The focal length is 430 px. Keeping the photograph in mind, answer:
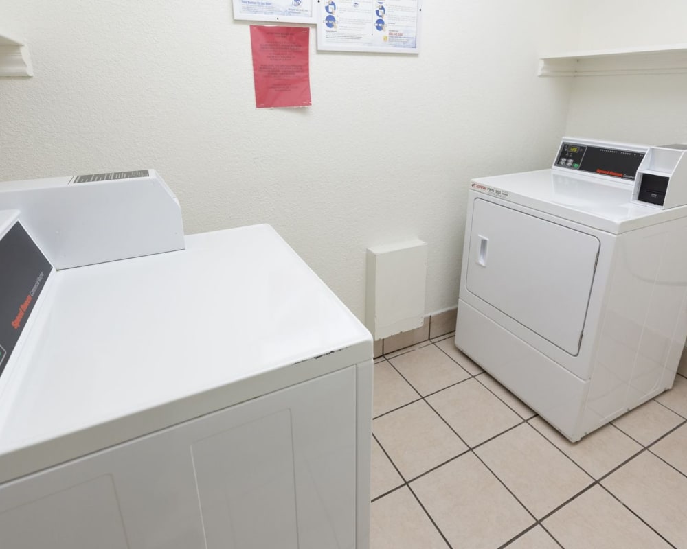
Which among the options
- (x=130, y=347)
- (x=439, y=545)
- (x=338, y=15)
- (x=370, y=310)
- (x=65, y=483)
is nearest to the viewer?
(x=65, y=483)

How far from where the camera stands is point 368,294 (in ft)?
6.68

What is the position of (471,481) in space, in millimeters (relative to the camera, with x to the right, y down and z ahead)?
(448, 724, 1507)

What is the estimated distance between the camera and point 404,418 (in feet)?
5.88

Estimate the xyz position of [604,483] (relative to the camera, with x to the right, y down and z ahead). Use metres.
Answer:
(0.90, 0.72, 1.48)

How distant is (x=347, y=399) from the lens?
787mm

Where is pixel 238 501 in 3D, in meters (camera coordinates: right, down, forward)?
(-0.18, 0.39, 0.74)

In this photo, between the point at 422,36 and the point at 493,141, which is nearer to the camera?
the point at 422,36

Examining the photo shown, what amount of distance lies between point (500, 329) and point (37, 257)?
1668 mm

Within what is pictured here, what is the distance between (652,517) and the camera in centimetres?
136

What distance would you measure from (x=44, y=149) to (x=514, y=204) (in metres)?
1.62

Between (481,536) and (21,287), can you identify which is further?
(481,536)

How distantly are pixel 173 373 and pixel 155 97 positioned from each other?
1058 millimetres

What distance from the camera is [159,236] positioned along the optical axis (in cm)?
113

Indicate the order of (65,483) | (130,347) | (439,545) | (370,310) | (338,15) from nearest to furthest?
(65,483), (130,347), (439,545), (338,15), (370,310)

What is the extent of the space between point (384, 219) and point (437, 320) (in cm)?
70

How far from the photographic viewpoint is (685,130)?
1.81 m

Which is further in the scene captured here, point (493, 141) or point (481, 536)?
point (493, 141)

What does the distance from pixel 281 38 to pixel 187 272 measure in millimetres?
944

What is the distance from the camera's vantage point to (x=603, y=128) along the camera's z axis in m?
2.13

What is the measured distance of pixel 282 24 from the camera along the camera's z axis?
1.48m

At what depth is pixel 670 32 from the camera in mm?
1809

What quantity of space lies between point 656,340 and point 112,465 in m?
1.90
